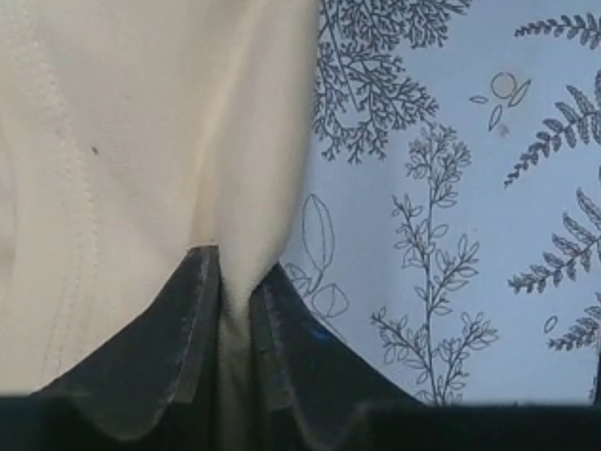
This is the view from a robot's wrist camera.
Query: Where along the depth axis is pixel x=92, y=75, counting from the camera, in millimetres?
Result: Roughly 161 millimetres
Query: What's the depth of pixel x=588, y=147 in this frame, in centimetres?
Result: Roughly 21.8 centimetres
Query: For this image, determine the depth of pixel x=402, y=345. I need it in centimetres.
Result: Roughly 20.8 centimetres
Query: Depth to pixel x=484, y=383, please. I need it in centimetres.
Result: Roughly 21.2 centimetres
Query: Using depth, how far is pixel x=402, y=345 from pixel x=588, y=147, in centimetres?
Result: Roughly 7.8 centimetres
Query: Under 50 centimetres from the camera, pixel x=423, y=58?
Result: Yes
